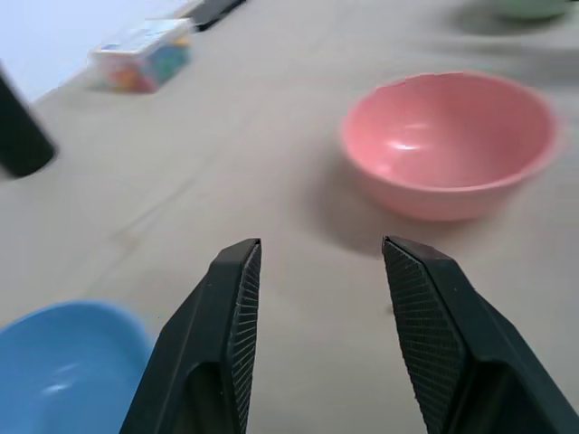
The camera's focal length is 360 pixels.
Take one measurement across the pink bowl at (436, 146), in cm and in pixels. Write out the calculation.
Real span: about 12.4 cm
Edge pixels: (346, 153), (554, 139)
Span in the image = sqrt((554 - 346)^2 + (153 - 139)^2) = 208 px
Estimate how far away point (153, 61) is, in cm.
50.7
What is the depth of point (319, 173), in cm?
30.9
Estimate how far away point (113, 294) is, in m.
0.271
